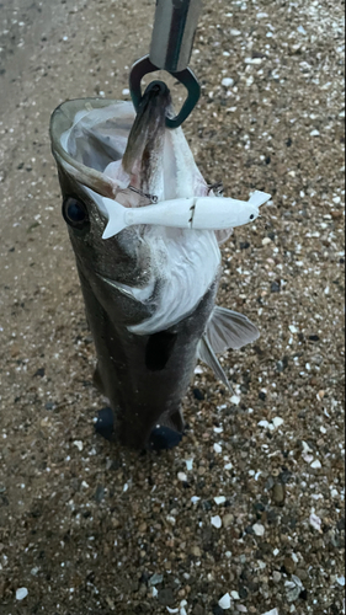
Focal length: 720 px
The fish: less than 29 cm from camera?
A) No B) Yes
A) No
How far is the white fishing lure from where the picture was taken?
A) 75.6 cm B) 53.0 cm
B) 53.0 cm
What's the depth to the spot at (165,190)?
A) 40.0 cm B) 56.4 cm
B) 56.4 cm
